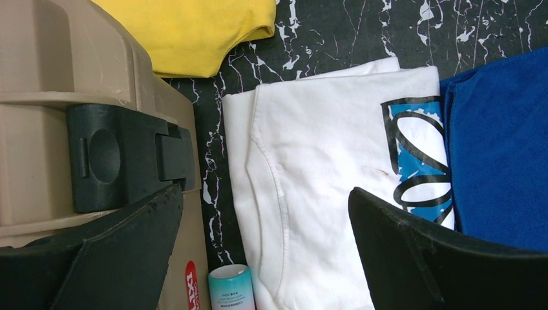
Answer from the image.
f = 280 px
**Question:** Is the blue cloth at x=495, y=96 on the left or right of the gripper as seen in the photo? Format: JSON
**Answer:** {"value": "right"}

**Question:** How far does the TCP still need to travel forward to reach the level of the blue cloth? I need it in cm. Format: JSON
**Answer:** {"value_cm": 14.4}

